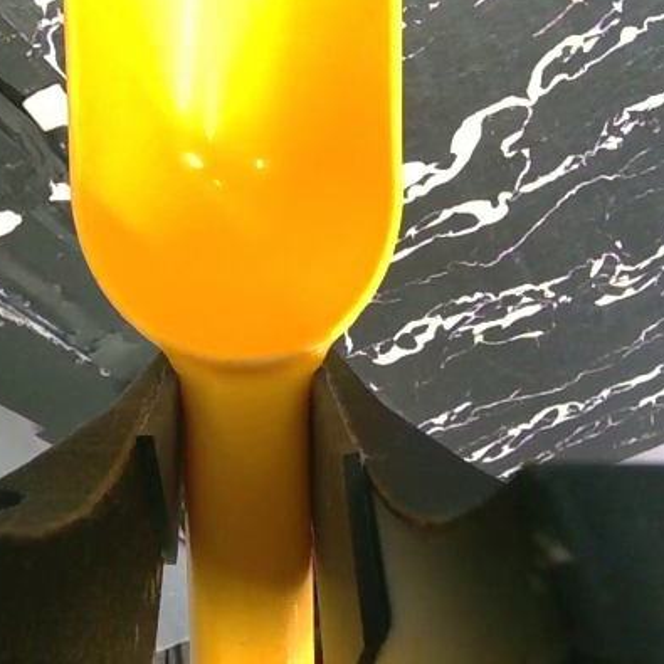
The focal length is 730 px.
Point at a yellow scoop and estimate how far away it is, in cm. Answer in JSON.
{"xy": [229, 42], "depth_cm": 14.4}
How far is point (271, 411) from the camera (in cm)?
12.4
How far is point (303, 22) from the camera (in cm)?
14.1
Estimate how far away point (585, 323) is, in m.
0.412
